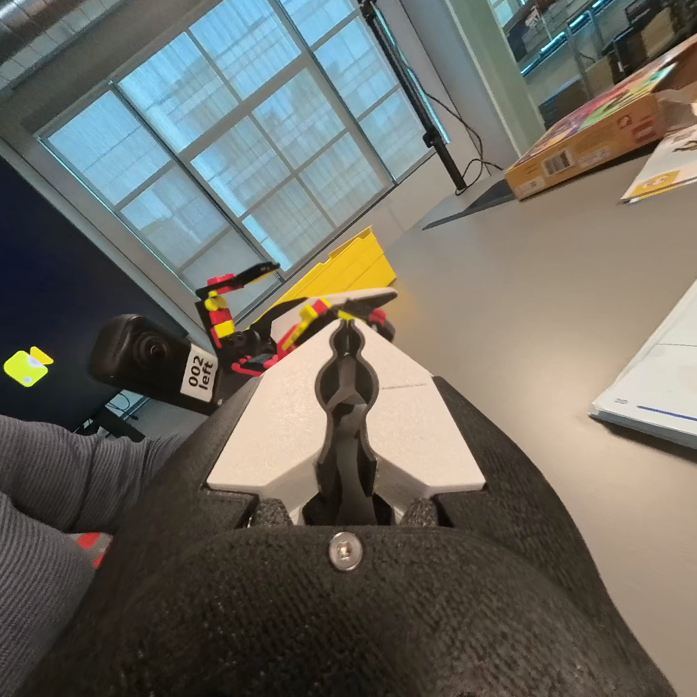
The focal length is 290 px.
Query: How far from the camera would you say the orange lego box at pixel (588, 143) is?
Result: Roughly 12.5 in.
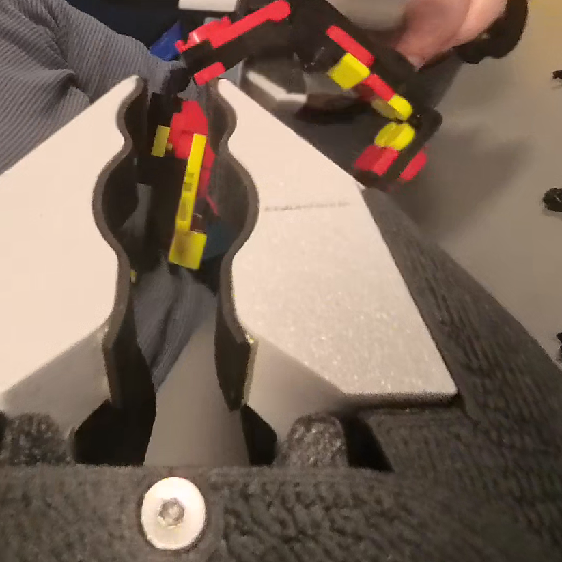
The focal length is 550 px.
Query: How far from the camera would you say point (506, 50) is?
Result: Roughly 9.8 in.
